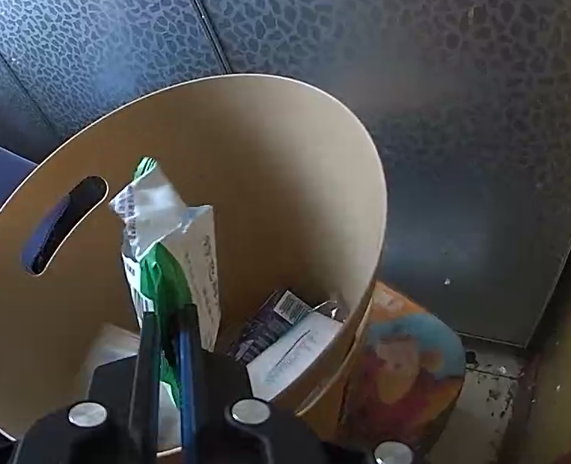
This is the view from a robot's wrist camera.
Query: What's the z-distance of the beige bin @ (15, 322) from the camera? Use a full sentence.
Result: Looking through the camera, the beige bin @ (15, 322) is about 21.4 cm away.
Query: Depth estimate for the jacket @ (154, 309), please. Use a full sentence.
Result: I don't see any jacket in this image.
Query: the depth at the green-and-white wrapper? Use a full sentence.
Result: Judging by eye, the green-and-white wrapper is 12.7 cm from the camera.
